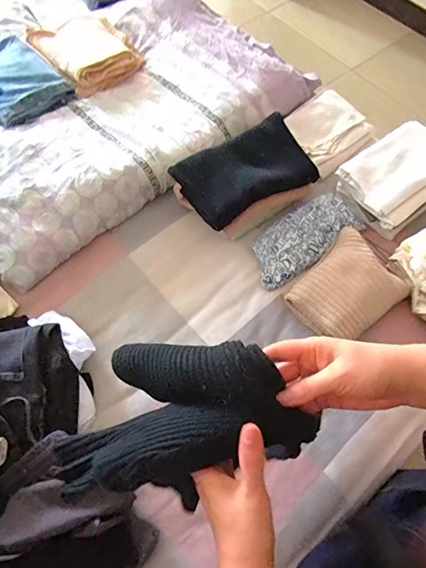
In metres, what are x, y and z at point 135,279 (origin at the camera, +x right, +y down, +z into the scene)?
(-0.174, -0.010, 0.965)

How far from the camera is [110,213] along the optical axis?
977 millimetres

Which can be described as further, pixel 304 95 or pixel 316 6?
pixel 316 6

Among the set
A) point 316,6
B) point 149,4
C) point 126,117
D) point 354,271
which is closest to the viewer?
point 354,271

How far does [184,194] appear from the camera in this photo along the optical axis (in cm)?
98.3

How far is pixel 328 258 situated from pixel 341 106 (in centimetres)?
44.1

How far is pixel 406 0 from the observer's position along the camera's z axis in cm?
206.1

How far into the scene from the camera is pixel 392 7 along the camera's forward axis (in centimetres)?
207.8

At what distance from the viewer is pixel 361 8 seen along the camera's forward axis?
2049 mm

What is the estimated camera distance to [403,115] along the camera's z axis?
1.927 m

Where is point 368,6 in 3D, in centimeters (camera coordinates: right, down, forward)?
(74.1, -132.3, 206.0)

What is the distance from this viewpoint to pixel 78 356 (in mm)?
832

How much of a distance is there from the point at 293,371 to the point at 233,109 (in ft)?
2.723

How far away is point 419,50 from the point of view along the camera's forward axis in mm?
1909

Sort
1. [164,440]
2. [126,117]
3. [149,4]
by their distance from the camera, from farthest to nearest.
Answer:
[149,4] → [126,117] → [164,440]

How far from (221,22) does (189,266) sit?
2.500 ft

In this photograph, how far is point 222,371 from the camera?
1.272 feet

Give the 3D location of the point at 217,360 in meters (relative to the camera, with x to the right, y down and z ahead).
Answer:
(0.004, 0.070, 0.397)

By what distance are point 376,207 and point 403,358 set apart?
0.683 m

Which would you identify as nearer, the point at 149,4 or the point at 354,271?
the point at 354,271

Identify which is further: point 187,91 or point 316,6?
point 316,6

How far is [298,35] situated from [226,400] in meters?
2.181

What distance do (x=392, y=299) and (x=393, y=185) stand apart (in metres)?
0.277
